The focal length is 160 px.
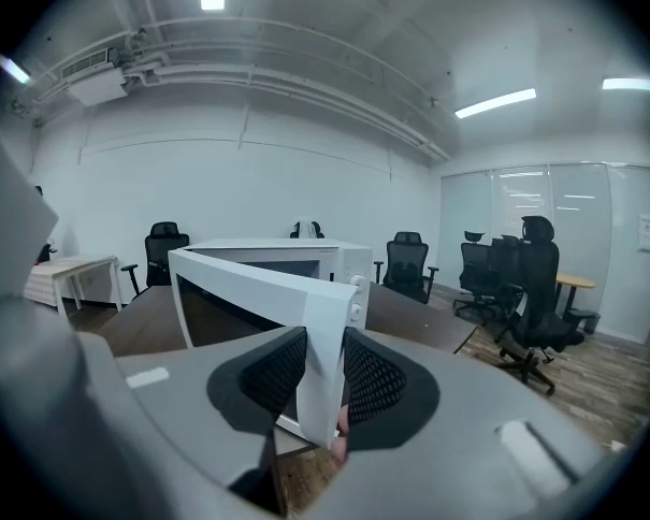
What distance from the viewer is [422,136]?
2056 millimetres

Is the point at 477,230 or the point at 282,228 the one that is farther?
the point at 477,230

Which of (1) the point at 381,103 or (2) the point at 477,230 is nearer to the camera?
(1) the point at 381,103

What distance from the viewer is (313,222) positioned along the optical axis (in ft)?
6.963

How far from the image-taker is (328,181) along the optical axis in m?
2.150

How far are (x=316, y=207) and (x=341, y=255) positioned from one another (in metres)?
1.920

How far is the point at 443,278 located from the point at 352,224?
2403 mm

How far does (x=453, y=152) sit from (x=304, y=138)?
10.108 ft

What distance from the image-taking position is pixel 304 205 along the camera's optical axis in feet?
6.833

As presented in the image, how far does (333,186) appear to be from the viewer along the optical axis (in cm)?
219.4

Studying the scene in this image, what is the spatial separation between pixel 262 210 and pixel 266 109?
1423 mm

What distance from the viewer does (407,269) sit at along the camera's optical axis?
5.988ft

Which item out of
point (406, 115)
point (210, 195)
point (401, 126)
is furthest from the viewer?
point (406, 115)

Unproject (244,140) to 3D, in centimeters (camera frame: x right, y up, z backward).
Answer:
(-101.2, 148.0, -161.1)

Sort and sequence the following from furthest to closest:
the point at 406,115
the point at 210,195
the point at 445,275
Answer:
the point at 445,275
the point at 406,115
the point at 210,195

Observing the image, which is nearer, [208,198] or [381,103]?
[208,198]

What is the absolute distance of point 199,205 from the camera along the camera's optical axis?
1576 mm

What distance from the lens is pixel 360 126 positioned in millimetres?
2191

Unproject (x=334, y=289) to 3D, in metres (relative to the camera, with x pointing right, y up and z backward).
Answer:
(0.007, -0.022, -0.118)

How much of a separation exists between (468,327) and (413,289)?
1397 millimetres

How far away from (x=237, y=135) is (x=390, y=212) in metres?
2.598

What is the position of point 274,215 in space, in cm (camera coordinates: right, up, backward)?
(-63.8, 55.8, -195.4)

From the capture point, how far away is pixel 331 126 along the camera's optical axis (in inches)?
78.88
